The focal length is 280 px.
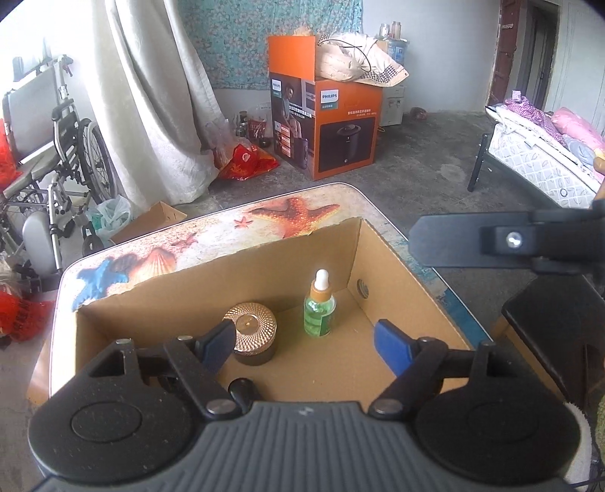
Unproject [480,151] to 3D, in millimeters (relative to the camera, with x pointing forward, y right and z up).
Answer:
(1240, 953, 575)

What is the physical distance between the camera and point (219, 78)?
1.49 metres

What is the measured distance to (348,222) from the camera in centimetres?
29.0

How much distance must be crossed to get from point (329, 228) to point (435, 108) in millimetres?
2920

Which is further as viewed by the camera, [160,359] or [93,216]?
[93,216]

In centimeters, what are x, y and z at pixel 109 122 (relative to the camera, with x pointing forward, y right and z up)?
(82.0, -77.3, 53.5)

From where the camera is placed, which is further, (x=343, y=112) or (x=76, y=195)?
(x=343, y=112)

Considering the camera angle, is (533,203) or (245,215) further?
(533,203)

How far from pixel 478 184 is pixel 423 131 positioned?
815 mm

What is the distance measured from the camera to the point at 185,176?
1.16m

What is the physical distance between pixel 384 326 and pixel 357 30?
2.34 meters

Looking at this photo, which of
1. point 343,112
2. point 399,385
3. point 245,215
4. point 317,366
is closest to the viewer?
point 399,385

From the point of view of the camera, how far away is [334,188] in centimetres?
53.7

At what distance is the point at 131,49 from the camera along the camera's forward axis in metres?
0.65

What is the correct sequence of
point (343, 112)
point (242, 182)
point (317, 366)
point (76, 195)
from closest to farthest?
1. point (317, 366)
2. point (76, 195)
3. point (343, 112)
4. point (242, 182)

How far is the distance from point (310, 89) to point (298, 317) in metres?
1.14

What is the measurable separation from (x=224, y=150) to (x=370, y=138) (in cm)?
80.2

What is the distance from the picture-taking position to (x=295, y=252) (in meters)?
0.29

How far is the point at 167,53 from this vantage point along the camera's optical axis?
78.3 cm

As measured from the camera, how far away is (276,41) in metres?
1.14

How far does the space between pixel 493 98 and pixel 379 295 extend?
12.242 feet

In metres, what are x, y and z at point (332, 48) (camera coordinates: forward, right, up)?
(1.034, 0.129, 0.960)

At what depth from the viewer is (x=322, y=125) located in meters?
1.25
